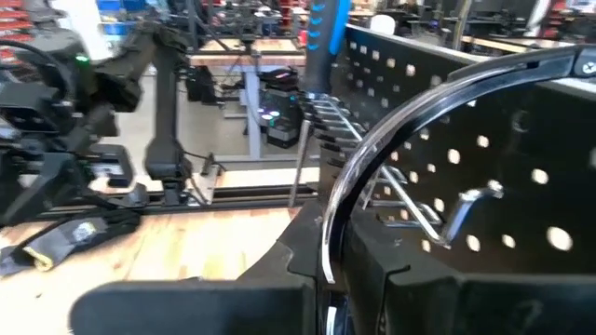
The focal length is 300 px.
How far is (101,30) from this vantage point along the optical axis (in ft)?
14.39

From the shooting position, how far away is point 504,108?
3.79 inches

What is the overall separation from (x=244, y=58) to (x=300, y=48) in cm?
58.2

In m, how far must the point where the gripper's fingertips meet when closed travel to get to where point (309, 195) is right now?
0.66

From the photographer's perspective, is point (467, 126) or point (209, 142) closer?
point (467, 126)

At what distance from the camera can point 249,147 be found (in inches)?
106.37

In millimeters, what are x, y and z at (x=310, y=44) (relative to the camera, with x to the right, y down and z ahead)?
(12, -105, 263)

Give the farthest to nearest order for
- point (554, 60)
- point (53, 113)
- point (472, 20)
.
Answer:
1. point (472, 20)
2. point (53, 113)
3. point (554, 60)

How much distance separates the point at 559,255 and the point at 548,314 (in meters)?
0.07

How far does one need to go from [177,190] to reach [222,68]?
59.51 inches

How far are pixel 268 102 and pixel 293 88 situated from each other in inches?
10.76

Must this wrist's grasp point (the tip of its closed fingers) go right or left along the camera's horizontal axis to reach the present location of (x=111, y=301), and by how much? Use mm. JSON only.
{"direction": "left", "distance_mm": 32}

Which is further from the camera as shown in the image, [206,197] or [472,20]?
[472,20]

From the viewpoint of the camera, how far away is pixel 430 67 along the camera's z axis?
0.14m

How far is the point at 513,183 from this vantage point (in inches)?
3.76

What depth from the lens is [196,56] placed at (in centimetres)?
201.1

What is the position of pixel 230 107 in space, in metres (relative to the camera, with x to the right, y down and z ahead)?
(-0.801, -0.694, 3.658)

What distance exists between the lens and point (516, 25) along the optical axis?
320.2 centimetres

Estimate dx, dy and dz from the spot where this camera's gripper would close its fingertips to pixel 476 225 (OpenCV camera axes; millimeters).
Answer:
(56, 4, 1)

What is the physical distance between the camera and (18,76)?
33.4 cm

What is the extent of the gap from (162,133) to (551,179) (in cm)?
66.2

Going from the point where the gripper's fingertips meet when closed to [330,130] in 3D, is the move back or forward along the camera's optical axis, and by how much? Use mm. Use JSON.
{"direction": "forward", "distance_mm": 113}

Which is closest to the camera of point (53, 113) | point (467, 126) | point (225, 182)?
point (467, 126)

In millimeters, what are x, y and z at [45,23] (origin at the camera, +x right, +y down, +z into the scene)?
(-3749, -2101, 4456)

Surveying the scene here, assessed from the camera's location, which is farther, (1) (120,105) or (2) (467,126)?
(1) (120,105)

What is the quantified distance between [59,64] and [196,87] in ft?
11.04

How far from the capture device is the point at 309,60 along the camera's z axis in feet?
0.89
